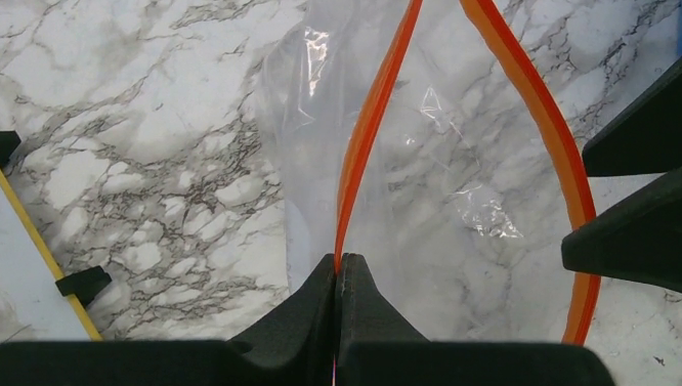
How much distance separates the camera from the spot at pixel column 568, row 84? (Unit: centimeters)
36.0 centimeters
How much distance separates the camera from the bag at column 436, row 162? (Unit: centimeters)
35.5 centimeters
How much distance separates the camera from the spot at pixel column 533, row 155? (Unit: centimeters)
34.7 centimeters
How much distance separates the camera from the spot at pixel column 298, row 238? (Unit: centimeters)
35.0 centimeters
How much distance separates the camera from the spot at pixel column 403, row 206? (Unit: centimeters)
34.8 centimeters
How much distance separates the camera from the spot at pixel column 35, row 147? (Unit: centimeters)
39.5 centimeters
